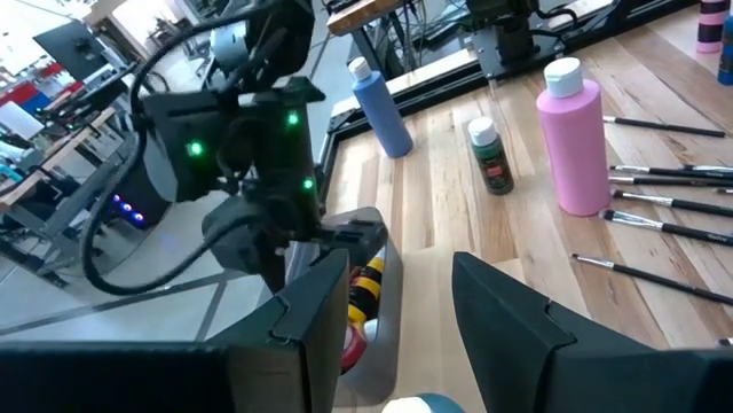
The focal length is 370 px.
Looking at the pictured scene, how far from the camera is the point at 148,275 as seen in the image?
260.1cm

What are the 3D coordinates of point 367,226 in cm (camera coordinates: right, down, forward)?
(-0.2, 1.4, 32.0)

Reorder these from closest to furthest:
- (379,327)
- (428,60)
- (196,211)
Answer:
(379,327), (428,60), (196,211)

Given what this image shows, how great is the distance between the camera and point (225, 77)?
28.1 cm

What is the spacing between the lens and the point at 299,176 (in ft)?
1.02

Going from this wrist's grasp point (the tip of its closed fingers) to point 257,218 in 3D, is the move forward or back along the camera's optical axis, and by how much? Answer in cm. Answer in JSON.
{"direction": "forward", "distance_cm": 17.5}

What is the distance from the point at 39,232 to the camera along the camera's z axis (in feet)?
8.77

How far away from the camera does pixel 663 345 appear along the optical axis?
27.9cm

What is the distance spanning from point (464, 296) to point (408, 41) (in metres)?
2.88

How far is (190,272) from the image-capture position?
7.804ft

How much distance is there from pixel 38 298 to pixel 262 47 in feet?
13.65

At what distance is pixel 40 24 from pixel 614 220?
5044 millimetres

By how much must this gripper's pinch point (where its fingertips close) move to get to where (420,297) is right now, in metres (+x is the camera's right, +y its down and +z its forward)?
(0.048, 0.079, 0.304)

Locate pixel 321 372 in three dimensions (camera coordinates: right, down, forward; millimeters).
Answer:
(-9, 32, 73)

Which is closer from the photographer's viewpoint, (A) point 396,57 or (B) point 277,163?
(B) point 277,163

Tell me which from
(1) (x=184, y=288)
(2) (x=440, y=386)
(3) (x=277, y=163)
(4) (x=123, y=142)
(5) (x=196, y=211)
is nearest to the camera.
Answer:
(3) (x=277, y=163)

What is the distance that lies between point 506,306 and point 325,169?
0.63 metres

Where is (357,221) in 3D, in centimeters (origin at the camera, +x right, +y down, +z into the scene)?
(-1.0, 1.1, 32.5)

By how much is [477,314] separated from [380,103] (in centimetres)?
51.3

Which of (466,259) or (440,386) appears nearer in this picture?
(466,259)

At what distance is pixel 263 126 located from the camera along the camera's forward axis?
0.29 m

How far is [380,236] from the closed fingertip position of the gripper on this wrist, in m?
0.22

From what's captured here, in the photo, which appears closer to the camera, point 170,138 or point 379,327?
point 170,138

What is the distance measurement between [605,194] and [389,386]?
287 mm

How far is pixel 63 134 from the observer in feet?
10.49

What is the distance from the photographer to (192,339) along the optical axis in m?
1.90

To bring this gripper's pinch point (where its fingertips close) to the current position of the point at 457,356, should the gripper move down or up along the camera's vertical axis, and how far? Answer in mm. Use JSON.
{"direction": "down", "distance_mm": 119}
